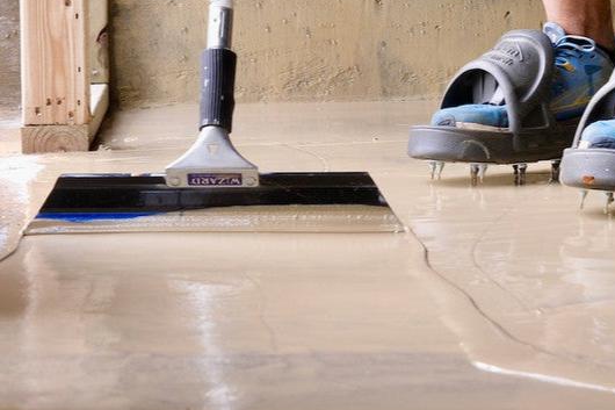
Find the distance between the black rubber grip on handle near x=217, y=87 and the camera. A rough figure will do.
approx. 256 centimetres
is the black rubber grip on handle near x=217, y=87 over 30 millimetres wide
yep
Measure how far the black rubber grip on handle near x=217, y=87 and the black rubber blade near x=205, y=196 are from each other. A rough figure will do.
approx. 21 centimetres
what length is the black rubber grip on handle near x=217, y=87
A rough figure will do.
approx. 10 centimetres
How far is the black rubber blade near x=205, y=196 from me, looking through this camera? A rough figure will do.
approx. 239 centimetres
